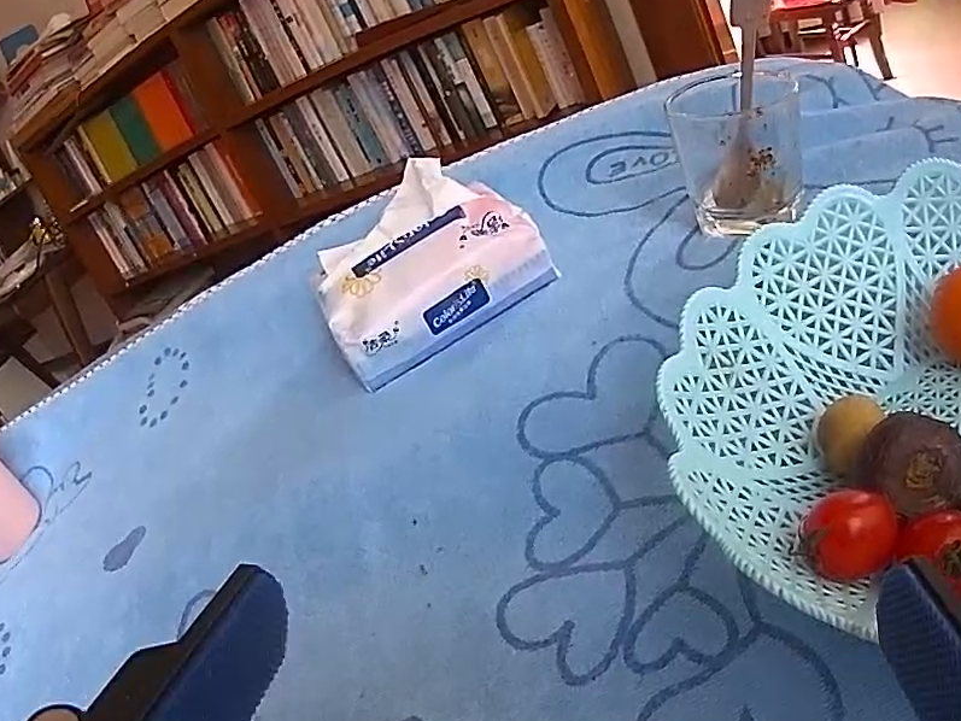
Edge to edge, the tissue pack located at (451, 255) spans 12.1 centimeters.
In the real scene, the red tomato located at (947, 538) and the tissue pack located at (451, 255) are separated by 29.5 centimeters, point to point.
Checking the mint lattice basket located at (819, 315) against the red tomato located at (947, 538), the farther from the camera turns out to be the mint lattice basket.
